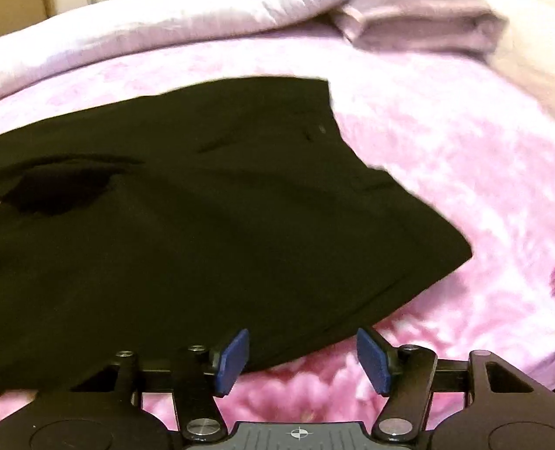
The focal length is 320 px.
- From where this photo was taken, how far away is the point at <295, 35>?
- about 76.7 cm
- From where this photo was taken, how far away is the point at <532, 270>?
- about 28.2 cm
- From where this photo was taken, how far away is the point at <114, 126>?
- about 42.5 cm
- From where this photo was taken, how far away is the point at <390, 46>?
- about 73.6 cm
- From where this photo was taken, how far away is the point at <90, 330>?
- about 21.0 cm
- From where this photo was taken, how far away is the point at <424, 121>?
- about 47.6 cm
